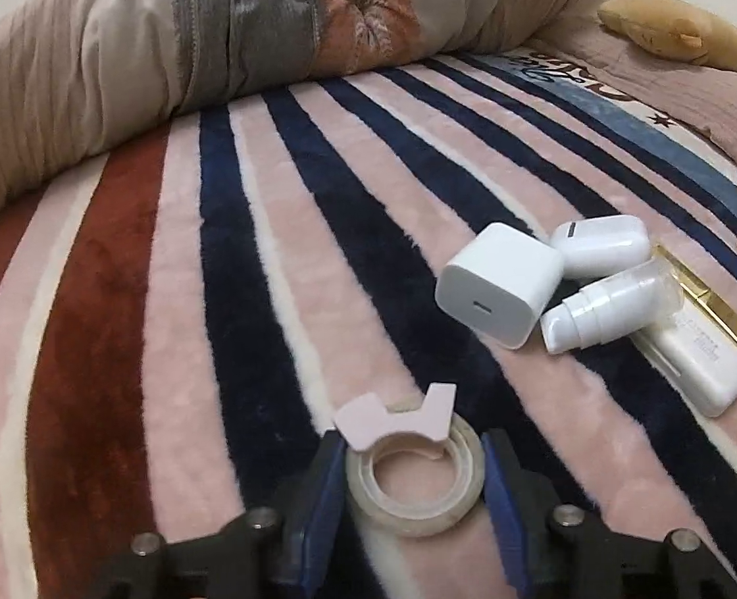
Is the distance from the camera to point (224, 203) smaller than the distance from the camera to the rolled quilt at (186, 41)? Return a boolean.
=> True
Give the pixel coordinates of a white earbud case.
=> (601, 245)
Locate the white charger cube with one point.
=> (499, 292)
How distant is point (197, 159) from point (518, 272) in centimetres? Roughly is fine.
=> I get 28 cm.
